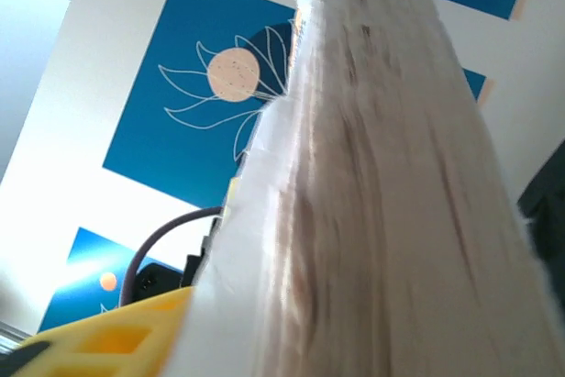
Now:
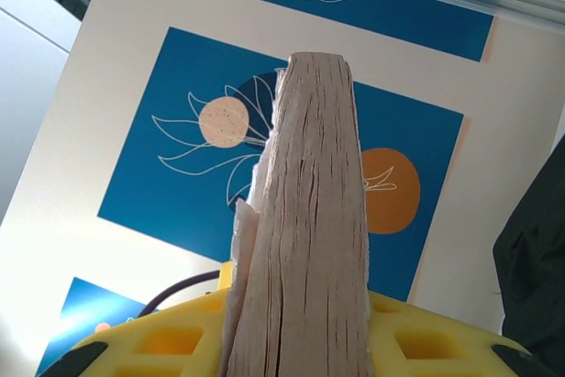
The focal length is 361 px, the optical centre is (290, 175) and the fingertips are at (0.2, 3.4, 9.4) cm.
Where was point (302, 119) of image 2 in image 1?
out of view
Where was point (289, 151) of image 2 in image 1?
[346, 17]
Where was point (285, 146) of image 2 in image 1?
[338, 12]
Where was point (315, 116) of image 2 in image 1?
out of view
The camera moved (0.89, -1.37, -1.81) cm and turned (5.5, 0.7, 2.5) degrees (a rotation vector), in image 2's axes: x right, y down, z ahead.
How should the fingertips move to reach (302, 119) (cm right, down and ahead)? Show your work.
Match in image 1: out of view, so can't triangulate
Depth: about 8.6 cm
Right of the camera = (x - centre x) * depth / focal length = (302 - 290) * 8.6 / 361 = 0.3 cm
Down from the camera = (y - centre y) * depth / focal length = (119 - 175) * 8.6 / 361 = -1.3 cm
From the fingertips = (right, down, depth) - fingertips = (0.3, -1.3, 8.6) - (0.2, 3.4, 9.4) = (0.1, -4.7, -0.8) cm
Between the fingers? no
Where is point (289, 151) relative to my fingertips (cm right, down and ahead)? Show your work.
Match in image 1: (346, 17)
Lens distortion: small
Corrected for the turn = (346, 17) rotated by (-5.5, -0.7, -2.5) degrees = (334, 55)
Disparity in y = 55 - 151 = -96 px
Pixels from centre = 55 - 175 = -120 px
Depth = (focal length * move down - pixels from centre * move ahead) / disparity = (361 * (-1.37) - (-120) * (-1.81)) / (-96) = (-494.57 - 217.2) / (-96) = -711.77 / (-96) = 7.4 cm
Right of the camera = (x - centre x) * depth / focal length = (289 - 290) * 7.4 / 361 = 0.0 cm
Down from the camera = (y - centre y) * depth / focal length = (151 - 175) * 7.4 / 361 = -0.5 cm
From the fingertips = (right, down, depth) - fingertips = (0.0, -0.5, 7.4) - (0.2, 3.4, 9.4) = (-0.2, -3.9, -2.0) cm
Between the fingers? no
